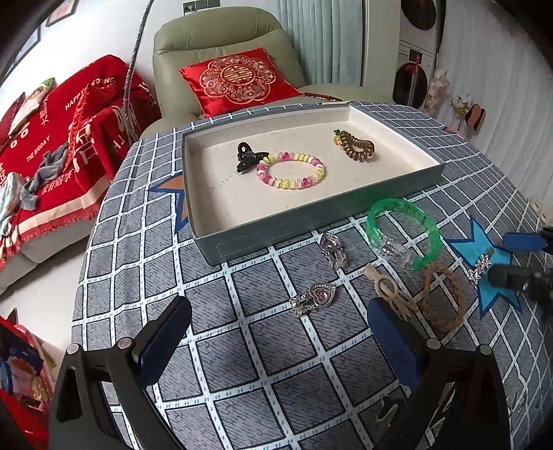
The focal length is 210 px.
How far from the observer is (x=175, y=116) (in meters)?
0.635

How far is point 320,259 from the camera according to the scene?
6.39 inches

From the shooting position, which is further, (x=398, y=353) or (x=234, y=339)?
(x=234, y=339)

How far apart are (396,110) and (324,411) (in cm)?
60.2

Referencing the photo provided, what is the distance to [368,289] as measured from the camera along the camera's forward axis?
0.144 m

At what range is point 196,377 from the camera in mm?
110

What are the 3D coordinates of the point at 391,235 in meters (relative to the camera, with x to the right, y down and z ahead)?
(0.101, -0.001, 0.173)

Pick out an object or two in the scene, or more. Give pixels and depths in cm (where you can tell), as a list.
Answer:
- teal tray (311, 221): 16.8 cm
- red cushion (238, 80): 67.1 cm
- tan clip (390, 290): 13.9 cm
- clear clasp (394, 250)
- brown coil hair tie (356, 145)
- green bangle (402, 235)

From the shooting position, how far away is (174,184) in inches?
9.32

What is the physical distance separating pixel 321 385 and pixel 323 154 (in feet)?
0.805

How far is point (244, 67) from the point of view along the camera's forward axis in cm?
68.1

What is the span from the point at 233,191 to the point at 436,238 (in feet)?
0.668

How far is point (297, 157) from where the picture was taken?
0.783 ft

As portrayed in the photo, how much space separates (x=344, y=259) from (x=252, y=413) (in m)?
0.123

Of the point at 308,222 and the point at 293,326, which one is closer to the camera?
the point at 293,326

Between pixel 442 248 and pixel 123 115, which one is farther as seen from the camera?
pixel 123 115

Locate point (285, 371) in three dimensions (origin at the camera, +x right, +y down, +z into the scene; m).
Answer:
(0.004, 0.082, 0.112)

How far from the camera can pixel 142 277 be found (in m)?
0.159
